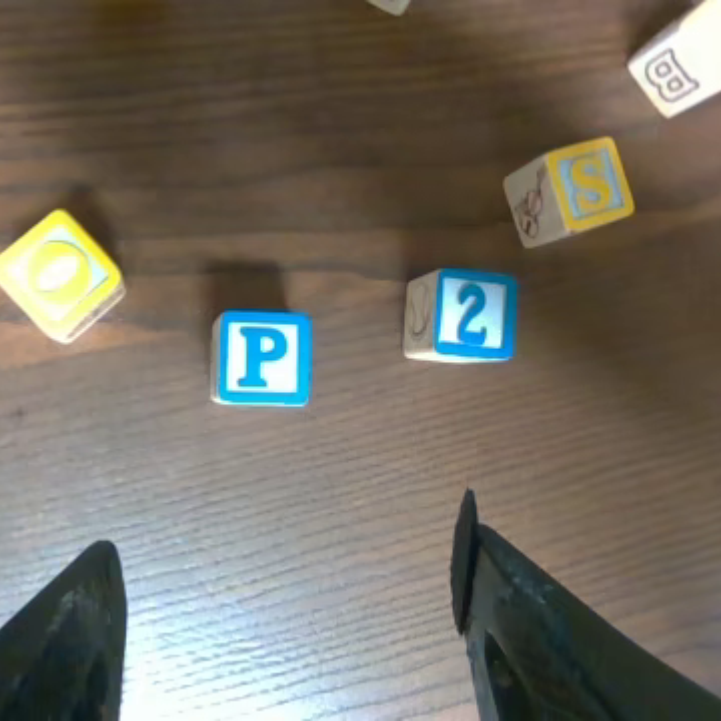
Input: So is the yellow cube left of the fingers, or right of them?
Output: Left
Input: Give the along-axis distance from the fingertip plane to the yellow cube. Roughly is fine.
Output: About 5in
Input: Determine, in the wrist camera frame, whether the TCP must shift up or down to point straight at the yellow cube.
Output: Up
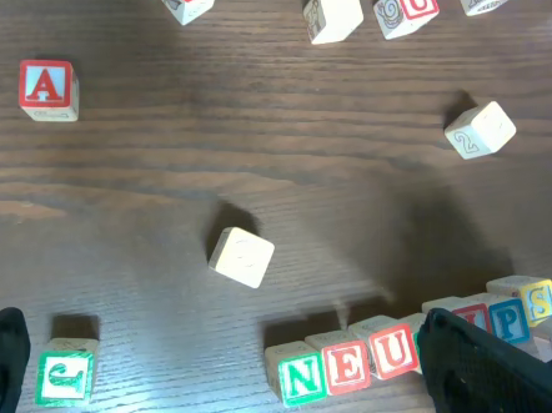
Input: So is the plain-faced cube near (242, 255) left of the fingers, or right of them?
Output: Right
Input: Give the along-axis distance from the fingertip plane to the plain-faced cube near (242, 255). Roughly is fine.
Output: About 6in
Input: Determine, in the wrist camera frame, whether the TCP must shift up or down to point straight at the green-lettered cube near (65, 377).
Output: Down
